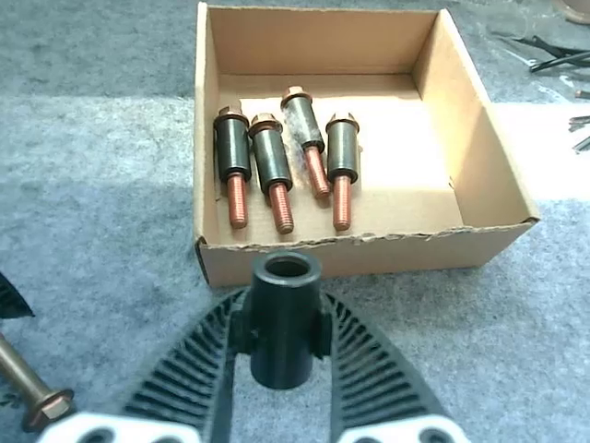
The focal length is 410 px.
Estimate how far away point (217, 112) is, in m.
0.26
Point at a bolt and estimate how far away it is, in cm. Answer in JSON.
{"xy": [28, 382], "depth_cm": 16.9}
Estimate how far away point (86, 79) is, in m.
0.27
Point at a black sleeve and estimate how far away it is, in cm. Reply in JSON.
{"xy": [286, 317], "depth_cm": 10.6}
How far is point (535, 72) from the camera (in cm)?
32.2
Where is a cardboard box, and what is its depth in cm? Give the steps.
Position in the image: (369, 248)
Edge pixels: (194, 145), (505, 145)
Apparent size = 505 - 194 = 311 px
Actual size: about 15.2 cm
Depth = focal length * actual size / apparent size = 410 * 15.2 / 311 = 20.0 cm
